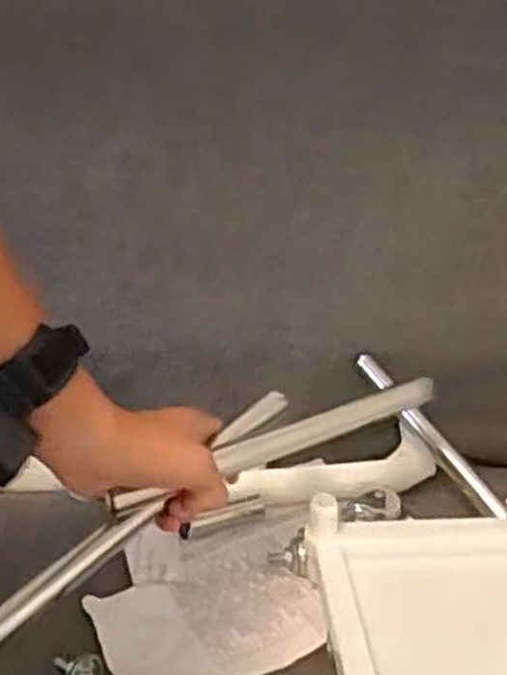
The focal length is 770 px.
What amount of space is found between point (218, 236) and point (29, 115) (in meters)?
0.197

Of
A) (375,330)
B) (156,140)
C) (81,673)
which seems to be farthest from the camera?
(375,330)

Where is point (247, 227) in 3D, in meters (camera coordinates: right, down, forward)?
(-0.006, -0.099, 0.685)

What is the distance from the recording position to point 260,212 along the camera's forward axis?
68.3 centimetres

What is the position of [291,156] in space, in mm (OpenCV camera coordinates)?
(34, -161, 674)

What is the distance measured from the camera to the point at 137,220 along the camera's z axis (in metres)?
0.668

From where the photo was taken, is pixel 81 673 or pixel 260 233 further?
pixel 260 233

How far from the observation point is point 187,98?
647mm

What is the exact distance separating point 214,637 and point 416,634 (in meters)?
0.141

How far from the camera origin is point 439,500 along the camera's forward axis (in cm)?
74.4

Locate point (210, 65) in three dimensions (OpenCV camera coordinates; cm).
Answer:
(-3.6, -23.6, 64.3)

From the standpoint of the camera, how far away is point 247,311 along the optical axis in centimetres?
70.5

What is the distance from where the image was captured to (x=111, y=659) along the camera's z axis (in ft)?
1.821

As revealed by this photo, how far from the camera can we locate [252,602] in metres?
0.632

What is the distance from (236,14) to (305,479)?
412mm

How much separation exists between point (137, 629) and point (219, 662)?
62mm

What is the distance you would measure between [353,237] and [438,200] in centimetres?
7.9

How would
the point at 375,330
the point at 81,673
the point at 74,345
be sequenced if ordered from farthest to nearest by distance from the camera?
the point at 375,330, the point at 81,673, the point at 74,345

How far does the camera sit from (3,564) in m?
0.629

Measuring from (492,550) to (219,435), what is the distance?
9.15 inches

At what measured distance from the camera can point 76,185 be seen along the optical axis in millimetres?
652

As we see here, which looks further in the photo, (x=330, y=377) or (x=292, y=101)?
(x=330, y=377)

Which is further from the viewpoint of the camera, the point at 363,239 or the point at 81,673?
the point at 363,239
